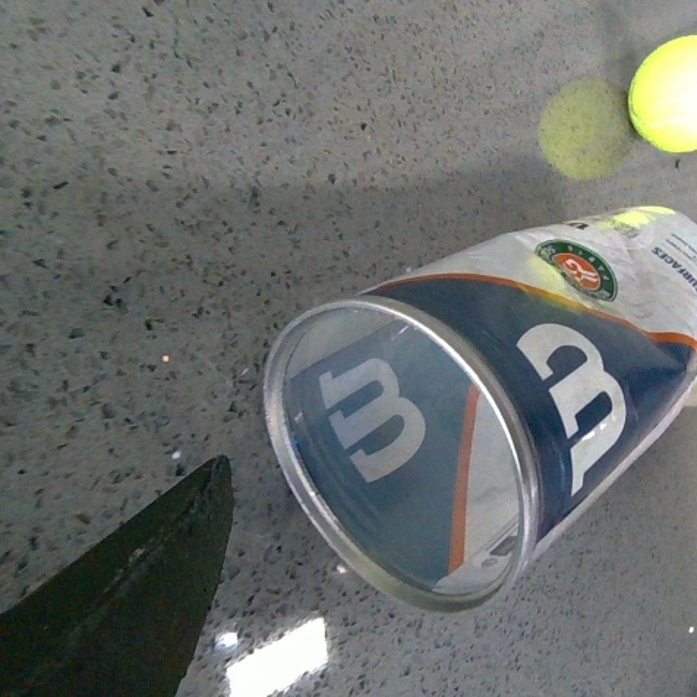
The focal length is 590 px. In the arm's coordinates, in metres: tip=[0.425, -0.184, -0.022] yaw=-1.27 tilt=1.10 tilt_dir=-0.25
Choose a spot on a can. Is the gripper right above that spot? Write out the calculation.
Can: pixel (564, 381)
Where the gripper would land: (252, 503)
Offset right in the picture ≈ 0.026 m
Offset up in the picture ≈ 0.023 m
Picture right, in the arm's axes = (cos(yaw), sin(yaw)) = (cos(-1.27), sin(-1.27)) = (0.296, -0.955)
Picture up, in the arm's axes = (-sin(yaw), cos(yaw)) = (0.955, 0.296)
Move = offset right × picture right + offset up × picture up = 0.026 × (0.296, -0.955) + 0.023 × (0.955, 0.296) = (0.030, -0.018) m
Target = tip + move = (0.425, -0.184) + (0.030, -0.018) = (0.455, -0.202) m
Length of the move = √(0.030² + (-0.018)²) = 0.035 m
Lined up (within 0.02 m)? 0.035 ≥ 0.02, so no
